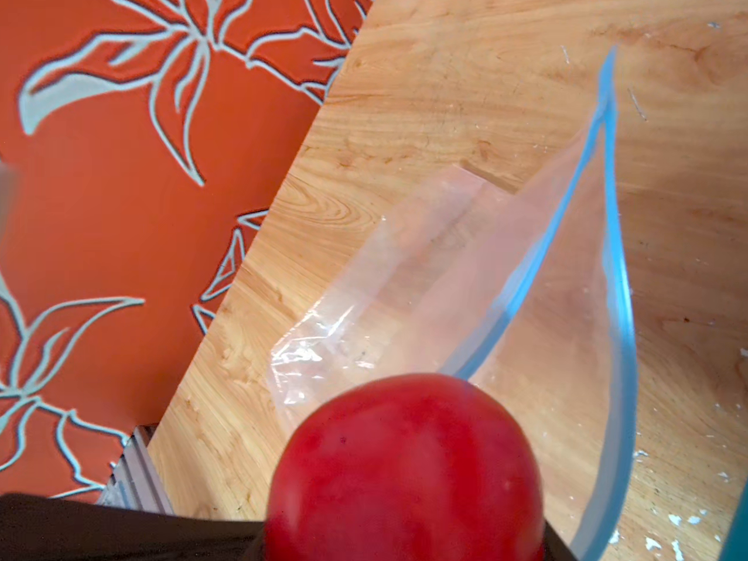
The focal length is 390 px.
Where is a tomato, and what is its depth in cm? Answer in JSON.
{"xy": [406, 523], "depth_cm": 6.5}
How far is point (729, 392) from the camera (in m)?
0.209
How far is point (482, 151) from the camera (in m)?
0.355
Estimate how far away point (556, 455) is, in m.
0.247
